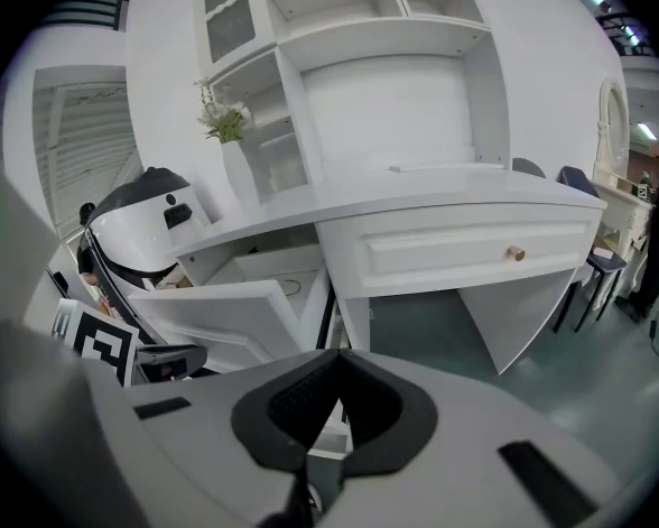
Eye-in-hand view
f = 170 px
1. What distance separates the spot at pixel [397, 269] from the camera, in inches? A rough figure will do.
9 in from the camera.
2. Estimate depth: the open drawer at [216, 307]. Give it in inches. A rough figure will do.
6 in, roughly.
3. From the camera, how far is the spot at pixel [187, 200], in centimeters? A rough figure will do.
Its depth is about 68 cm.
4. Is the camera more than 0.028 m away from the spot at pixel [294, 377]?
Yes
